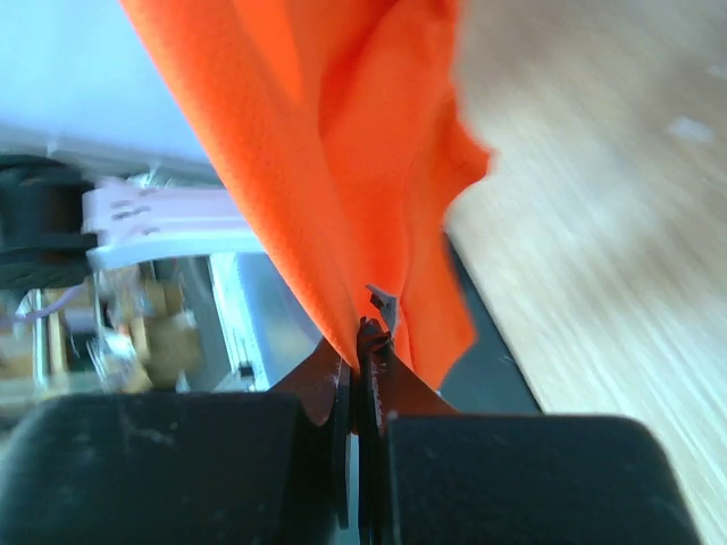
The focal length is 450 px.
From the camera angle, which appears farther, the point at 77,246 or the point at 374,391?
the point at 77,246

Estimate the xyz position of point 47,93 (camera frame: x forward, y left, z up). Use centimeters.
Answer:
(45.0, 32.5, 18.3)

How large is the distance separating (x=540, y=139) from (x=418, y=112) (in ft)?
0.881

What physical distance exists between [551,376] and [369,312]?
1.058 feet

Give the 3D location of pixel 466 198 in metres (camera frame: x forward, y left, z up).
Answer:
(0.477, -0.108, 0.079)

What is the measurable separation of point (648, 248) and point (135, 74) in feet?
1.842

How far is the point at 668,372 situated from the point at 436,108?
283mm

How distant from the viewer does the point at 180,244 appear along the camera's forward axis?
0.369m

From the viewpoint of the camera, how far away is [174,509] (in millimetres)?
29

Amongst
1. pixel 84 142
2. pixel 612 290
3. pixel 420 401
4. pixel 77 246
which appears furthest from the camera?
pixel 84 142

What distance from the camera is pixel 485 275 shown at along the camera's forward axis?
458 mm

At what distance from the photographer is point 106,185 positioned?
13.85 inches

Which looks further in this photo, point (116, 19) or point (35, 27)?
point (116, 19)

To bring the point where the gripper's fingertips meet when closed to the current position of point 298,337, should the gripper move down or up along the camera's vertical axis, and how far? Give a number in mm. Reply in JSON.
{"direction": "down", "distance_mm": 88}

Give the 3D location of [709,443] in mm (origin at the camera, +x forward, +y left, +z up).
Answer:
(314, -245, -122)

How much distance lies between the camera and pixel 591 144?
0.378 metres

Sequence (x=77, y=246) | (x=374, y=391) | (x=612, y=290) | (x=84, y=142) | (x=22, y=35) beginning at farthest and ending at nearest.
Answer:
(x=84, y=142) → (x=22, y=35) → (x=612, y=290) → (x=77, y=246) → (x=374, y=391)

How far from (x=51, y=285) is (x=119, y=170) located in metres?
0.300

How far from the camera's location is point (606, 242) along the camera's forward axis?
36.9 centimetres

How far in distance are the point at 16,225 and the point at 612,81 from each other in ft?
1.540

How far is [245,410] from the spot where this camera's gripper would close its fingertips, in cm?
11.6

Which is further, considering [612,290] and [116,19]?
[116,19]

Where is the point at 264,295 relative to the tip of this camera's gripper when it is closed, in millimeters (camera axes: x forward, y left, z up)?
(657, 180, -25)

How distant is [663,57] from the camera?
1.110 feet

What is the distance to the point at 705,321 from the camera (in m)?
0.317

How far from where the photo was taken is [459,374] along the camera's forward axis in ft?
1.572

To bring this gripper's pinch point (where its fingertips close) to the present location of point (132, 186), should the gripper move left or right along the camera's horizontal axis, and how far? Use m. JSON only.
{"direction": "left", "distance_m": 0.188}
